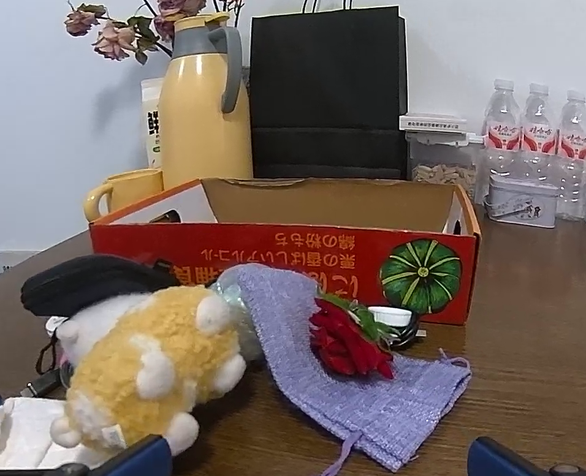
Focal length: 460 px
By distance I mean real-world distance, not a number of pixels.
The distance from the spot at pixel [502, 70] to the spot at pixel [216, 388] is 0.73 m.
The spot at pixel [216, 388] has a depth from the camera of 0.21 m.
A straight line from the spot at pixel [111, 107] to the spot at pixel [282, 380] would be 0.94 m long.
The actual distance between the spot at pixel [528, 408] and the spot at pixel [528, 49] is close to 0.68 m.
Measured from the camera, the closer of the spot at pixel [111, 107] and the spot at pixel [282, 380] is the spot at pixel [282, 380].
